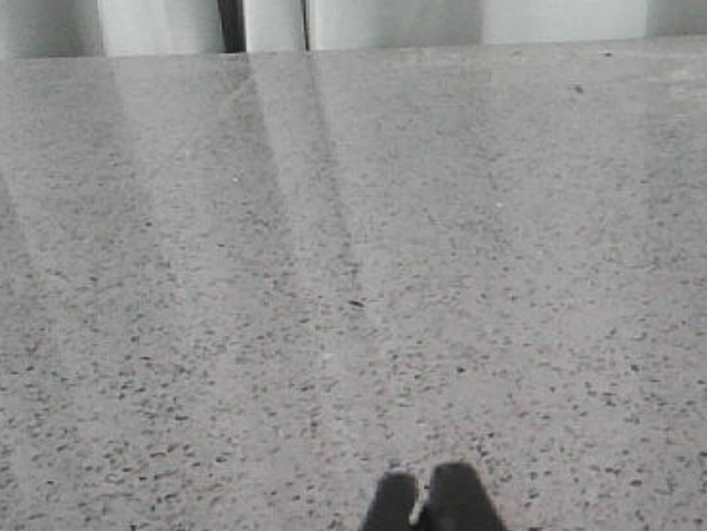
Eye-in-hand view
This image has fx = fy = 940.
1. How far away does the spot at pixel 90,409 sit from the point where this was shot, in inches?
11.3 in
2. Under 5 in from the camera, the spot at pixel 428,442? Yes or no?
no
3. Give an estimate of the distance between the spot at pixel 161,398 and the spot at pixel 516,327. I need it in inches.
4.5 in
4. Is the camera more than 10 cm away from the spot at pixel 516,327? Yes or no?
yes
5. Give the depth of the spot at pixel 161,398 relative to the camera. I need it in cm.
28.8 cm
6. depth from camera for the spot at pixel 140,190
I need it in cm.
44.9 cm
